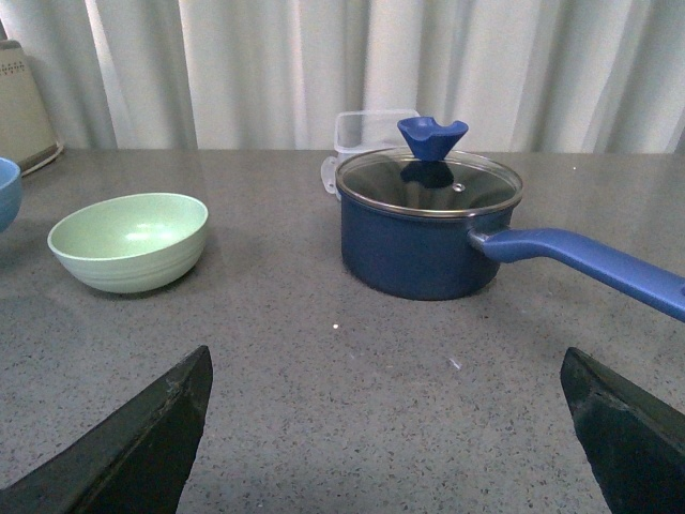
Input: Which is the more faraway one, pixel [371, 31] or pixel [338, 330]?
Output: Pixel [371, 31].
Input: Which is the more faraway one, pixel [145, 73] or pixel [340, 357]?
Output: Pixel [145, 73].
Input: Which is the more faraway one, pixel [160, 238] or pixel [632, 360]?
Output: Pixel [160, 238].
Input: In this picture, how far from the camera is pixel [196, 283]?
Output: About 40.5 centimetres.
